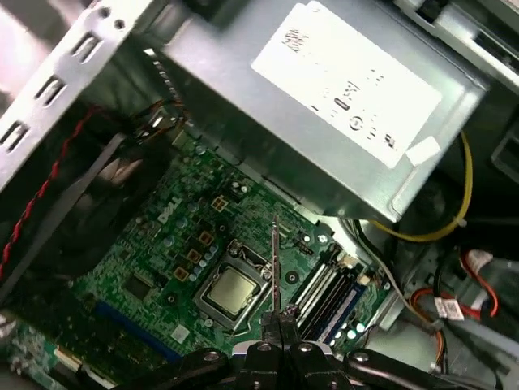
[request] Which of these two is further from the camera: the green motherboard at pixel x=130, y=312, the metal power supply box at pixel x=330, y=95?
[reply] The farther one is the green motherboard.
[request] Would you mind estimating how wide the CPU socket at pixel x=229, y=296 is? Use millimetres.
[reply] Maybe 47 millimetres.
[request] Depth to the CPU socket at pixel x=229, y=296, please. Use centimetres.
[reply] About 27.3 centimetres.
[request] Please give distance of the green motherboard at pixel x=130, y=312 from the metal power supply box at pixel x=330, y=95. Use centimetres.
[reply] My estimate is 24.0 centimetres.
